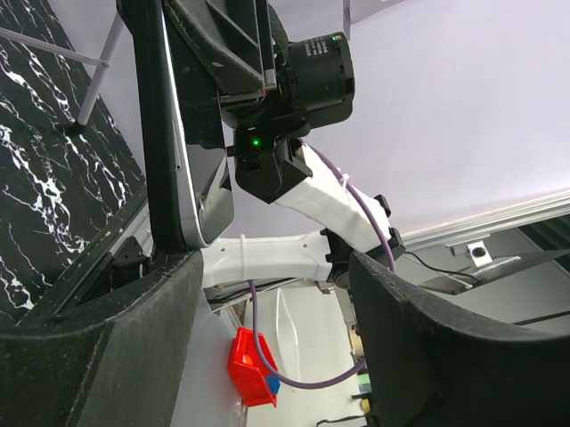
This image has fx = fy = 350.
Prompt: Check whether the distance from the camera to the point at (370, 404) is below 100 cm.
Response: nope

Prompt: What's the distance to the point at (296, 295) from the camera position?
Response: 318.1 cm

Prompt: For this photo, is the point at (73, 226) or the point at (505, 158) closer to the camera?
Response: the point at (73, 226)

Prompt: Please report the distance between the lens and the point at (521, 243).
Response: 319.7 cm

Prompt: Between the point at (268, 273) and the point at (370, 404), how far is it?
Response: 208.5 cm

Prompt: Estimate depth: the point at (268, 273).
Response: 50.5 cm

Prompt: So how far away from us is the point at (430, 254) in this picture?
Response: 83.5 cm

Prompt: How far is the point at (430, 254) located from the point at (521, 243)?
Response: 302.7 cm

